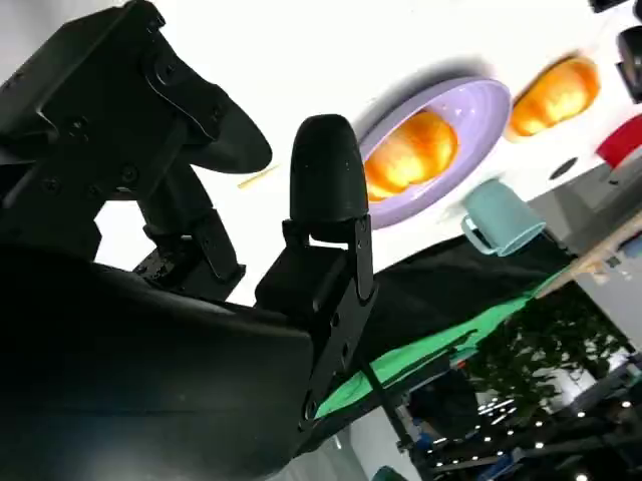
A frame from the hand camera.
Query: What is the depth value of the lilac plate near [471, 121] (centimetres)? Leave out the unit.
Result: 39.8
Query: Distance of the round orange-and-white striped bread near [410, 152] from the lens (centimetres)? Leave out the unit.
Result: 33.1
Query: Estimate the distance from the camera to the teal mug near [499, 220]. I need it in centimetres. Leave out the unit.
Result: 54.9
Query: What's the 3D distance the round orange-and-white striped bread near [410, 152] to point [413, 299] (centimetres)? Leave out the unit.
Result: 74.4
